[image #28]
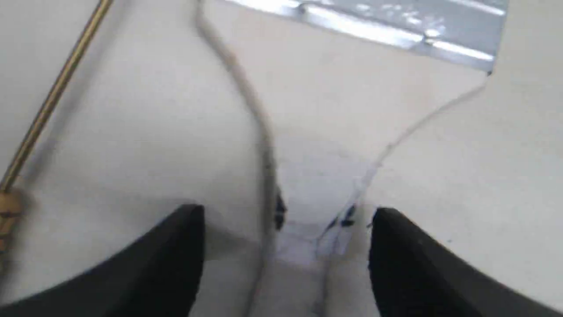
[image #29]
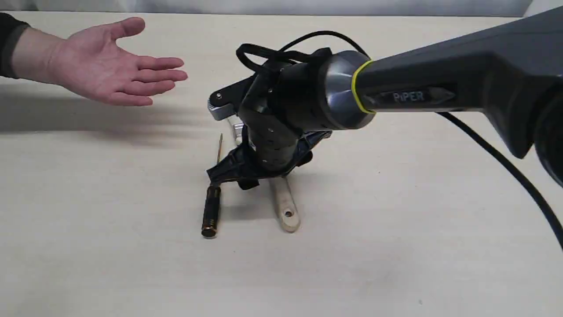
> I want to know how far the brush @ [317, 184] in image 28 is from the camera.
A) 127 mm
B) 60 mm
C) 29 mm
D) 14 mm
A)
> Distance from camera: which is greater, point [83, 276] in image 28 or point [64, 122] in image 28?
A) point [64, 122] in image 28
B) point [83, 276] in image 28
A)
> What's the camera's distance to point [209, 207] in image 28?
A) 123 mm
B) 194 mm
A)
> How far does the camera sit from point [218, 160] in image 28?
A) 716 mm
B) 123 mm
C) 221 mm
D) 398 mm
B)
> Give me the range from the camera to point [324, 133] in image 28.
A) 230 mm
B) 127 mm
B)
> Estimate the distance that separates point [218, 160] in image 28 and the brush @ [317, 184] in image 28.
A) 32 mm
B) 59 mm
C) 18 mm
A)
